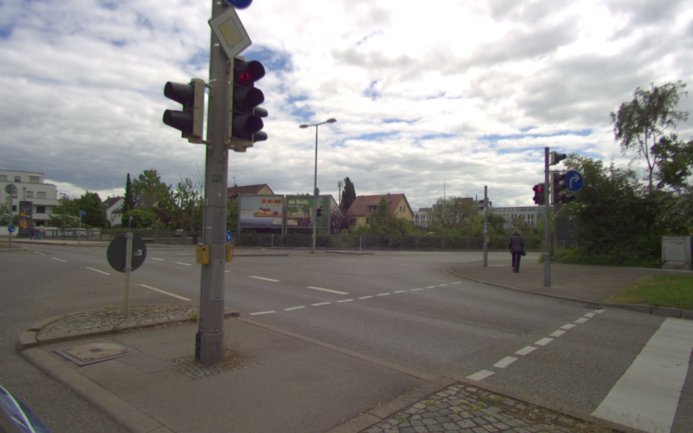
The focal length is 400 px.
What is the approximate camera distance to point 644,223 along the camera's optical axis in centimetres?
1545

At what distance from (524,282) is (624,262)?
5.97 metres

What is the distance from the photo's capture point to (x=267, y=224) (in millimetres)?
34494

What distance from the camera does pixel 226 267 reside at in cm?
1369

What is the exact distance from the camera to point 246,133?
450cm

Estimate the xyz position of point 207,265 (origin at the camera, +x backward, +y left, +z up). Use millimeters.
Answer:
(-14400, 5005, -1721)

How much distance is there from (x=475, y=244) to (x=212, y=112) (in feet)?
115

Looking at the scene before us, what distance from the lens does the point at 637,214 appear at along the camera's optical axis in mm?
15901

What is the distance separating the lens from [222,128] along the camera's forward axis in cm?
421

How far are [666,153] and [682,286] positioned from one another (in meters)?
8.47

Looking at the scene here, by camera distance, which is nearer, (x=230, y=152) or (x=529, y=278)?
(x=230, y=152)

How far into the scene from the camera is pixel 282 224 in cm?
3463

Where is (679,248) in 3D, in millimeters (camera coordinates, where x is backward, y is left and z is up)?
(-13949, -11349, -1059)

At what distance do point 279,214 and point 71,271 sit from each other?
2313cm

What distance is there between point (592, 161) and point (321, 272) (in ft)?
36.2

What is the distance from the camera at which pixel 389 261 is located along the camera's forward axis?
1868 centimetres

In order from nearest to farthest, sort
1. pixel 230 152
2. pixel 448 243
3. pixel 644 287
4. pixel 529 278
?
1. pixel 230 152
2. pixel 644 287
3. pixel 529 278
4. pixel 448 243

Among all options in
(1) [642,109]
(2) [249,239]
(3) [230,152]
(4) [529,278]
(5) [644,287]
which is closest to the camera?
(3) [230,152]

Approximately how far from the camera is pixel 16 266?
516 inches

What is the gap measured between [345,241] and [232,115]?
3157 centimetres

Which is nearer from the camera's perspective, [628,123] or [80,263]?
[80,263]

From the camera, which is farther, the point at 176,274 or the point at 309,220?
the point at 309,220

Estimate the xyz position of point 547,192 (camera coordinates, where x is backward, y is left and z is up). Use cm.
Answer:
(-1125, -556, 66)
